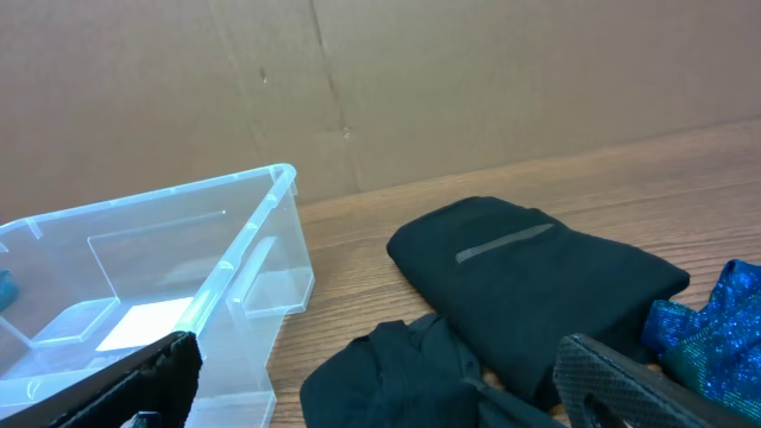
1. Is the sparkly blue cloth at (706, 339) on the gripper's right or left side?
right
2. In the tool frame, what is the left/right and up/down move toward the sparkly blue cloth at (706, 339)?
right by 7.5 inches / down by 3.4 inches
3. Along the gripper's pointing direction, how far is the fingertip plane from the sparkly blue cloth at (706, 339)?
3.9 inches
